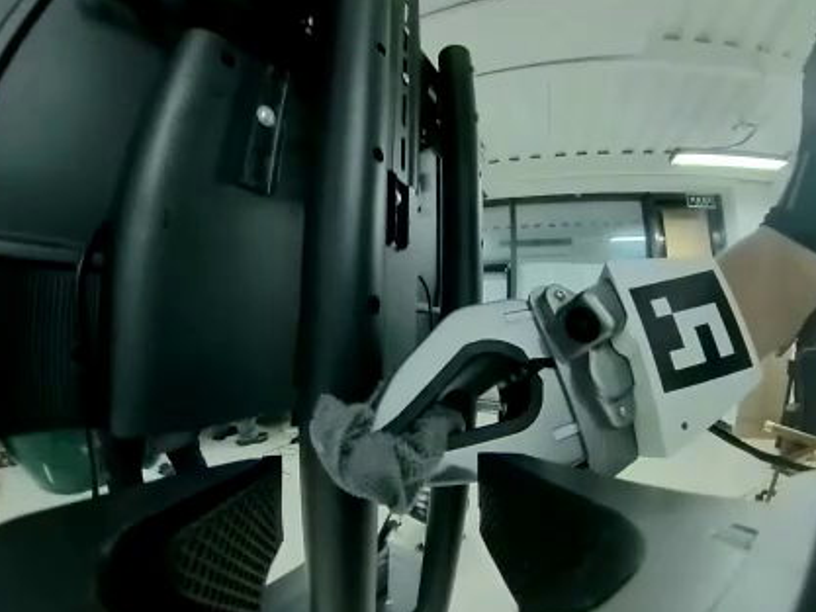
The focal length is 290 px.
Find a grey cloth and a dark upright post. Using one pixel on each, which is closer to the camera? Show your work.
Grey cloth: pixel (372, 454), depth ≈ 10.7 cm
Dark upright post: pixel (343, 212), depth ≈ 15.8 cm
Comparison: 10.7 < 15.8
Closer to the camera: grey cloth
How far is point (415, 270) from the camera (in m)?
0.419
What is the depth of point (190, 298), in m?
0.176
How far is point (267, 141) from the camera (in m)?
0.212
